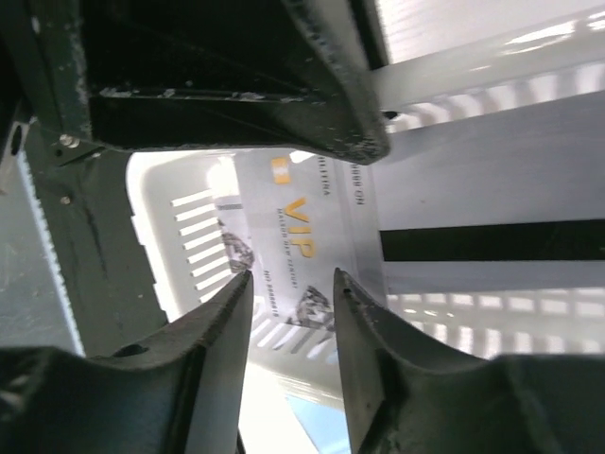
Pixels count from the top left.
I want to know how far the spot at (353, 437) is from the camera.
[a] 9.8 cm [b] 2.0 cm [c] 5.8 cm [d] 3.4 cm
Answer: [a] 9.8 cm
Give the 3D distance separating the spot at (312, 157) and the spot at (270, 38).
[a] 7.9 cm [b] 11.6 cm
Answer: [a] 7.9 cm
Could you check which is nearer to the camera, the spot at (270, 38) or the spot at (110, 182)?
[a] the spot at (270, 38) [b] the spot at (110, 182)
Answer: [a] the spot at (270, 38)
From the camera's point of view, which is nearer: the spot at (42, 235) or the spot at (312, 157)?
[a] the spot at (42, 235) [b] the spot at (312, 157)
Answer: [b] the spot at (312, 157)
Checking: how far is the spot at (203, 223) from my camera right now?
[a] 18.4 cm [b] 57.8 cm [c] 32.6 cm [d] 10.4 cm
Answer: [a] 18.4 cm
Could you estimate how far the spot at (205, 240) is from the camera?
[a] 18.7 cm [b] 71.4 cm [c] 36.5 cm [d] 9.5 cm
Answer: [a] 18.7 cm
